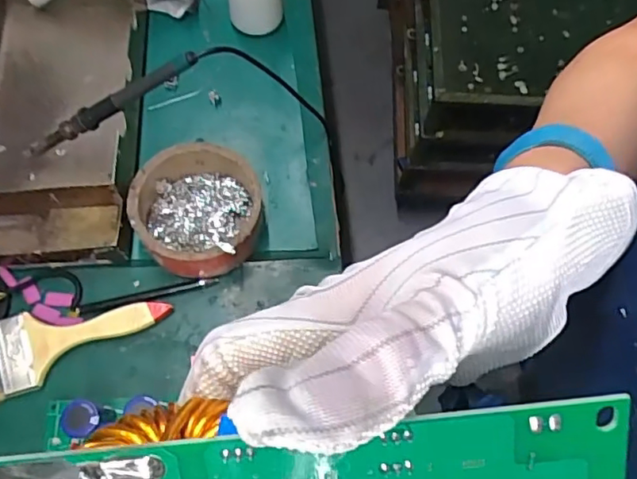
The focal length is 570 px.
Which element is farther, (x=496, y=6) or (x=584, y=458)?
(x=496, y=6)

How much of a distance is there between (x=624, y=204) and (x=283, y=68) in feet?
1.816

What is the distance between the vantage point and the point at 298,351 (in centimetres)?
16.4

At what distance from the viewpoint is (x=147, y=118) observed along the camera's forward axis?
632mm

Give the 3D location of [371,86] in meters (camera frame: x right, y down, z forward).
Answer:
(0.148, -0.426, 1.577)

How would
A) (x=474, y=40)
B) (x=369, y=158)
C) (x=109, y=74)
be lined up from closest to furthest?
1. (x=109, y=74)
2. (x=474, y=40)
3. (x=369, y=158)

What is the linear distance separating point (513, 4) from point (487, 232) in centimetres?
114.0

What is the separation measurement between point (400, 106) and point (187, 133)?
96.9 centimetres

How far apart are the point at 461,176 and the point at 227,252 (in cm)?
91.1

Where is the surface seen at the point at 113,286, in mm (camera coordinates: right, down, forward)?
(-202, 46, 560)

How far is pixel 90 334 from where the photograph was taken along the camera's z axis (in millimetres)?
523

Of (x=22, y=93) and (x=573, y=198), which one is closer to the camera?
(x=573, y=198)

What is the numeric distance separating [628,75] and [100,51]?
22.07 inches

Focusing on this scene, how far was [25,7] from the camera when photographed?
0.651 m

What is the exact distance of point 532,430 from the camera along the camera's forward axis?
0.382ft

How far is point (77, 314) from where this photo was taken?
0.540m

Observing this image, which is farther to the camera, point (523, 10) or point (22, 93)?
point (523, 10)

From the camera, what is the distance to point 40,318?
540 millimetres

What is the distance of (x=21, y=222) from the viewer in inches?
22.14

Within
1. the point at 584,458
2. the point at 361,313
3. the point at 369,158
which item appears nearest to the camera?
the point at 584,458

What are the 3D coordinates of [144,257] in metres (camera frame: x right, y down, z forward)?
(-0.174, 0.018, 0.568)

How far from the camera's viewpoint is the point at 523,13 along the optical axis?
112.6 cm

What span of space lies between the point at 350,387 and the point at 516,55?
1.130 meters
